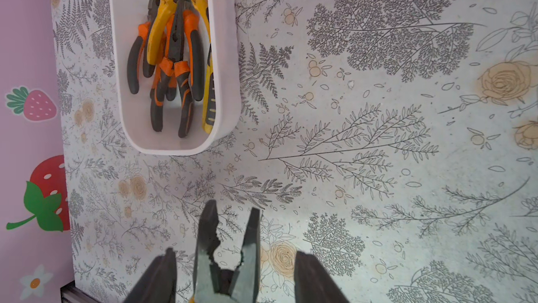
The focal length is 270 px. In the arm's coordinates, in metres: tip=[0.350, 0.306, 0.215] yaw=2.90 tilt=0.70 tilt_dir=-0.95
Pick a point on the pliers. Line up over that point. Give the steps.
Pliers: pixel (138, 53)
Going straight down, the gripper lands at: (342, 169)
Offset right in the image ≈ -0.245 m
Offset up in the image ≈ 0.123 m
Image right, in the arm's axes = (cos(yaw), sin(yaw)) = (cos(2.90), sin(2.90)) = (-0.971, 0.239)
Image up, in the arm's axes = (-sin(yaw), cos(yaw)) = (-0.239, -0.971)
Move = offset right * image right + offset up * image up = -0.245 * (-0.971, 0.239) + 0.123 * (-0.239, -0.971) = (0.208, -0.178) m
New position = tip + move = (0.350, 0.306) + (0.208, -0.178) = (0.558, 0.128) m
Length of the move = sqrt(0.208^2 + (-0.178)^2) = 0.274 m
Lined up to begin with (within 0.02 m)? 0.274 >= 0.02, so no
